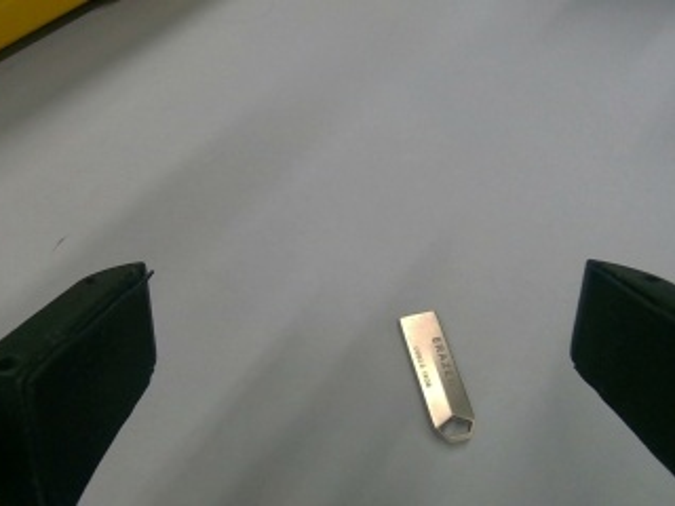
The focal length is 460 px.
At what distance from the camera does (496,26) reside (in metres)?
0.23

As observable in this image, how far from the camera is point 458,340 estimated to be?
145 mm

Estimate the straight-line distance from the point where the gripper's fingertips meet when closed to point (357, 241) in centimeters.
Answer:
5.0

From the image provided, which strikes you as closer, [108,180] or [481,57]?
[108,180]

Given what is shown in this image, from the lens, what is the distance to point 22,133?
7.36 inches

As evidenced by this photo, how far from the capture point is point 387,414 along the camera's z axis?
0.436 ft

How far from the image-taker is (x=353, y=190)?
17.4 centimetres

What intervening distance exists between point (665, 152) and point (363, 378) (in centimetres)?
15.2

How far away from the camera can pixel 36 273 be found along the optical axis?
0.15 meters

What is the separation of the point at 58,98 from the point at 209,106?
70 millimetres

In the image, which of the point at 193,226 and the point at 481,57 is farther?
the point at 481,57

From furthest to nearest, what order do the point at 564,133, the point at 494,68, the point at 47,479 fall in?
the point at 494,68
the point at 564,133
the point at 47,479

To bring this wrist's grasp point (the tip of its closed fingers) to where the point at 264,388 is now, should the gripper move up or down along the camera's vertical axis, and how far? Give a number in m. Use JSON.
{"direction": "down", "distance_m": 0.033}

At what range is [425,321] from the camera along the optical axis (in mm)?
147

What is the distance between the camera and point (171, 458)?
125mm

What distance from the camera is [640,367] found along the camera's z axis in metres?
0.08

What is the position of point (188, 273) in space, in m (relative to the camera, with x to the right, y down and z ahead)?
(-0.051, 0.007, 0.155)

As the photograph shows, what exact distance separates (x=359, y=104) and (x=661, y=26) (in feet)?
0.51

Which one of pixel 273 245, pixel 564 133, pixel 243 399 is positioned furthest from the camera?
pixel 564 133

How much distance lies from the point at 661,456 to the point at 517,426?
0.06 meters

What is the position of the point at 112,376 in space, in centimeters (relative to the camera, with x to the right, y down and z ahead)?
(-3.7, 2.1, 7.4)

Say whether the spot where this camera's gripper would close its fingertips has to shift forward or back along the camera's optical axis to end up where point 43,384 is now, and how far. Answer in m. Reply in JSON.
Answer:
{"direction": "back", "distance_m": 0.056}

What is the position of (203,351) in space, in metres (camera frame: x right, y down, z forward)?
(-0.042, 0.031, 0.141)

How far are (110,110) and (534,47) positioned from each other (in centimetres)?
19.7

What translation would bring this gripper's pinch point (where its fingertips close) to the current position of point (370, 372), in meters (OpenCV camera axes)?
(0.006, 0.029, 0.025)

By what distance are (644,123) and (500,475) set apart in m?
0.16

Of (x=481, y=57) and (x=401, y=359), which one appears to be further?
(x=481, y=57)
